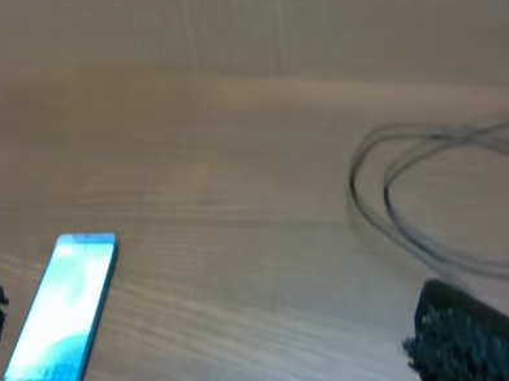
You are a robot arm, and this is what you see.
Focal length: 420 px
**Question:** For the next grasp on the phone at <51, 354>, shift left or shift right?
**Answer:** left

**Question:** how far in front of the tool tip is the phone at <51, 354>, along the approach
(Unit: cm) No need to be exact.
**Answer:** 20 centimeters

**Question:** image from the wrist: is it up or down to get on the phone at <51, 354>
**Answer:** down

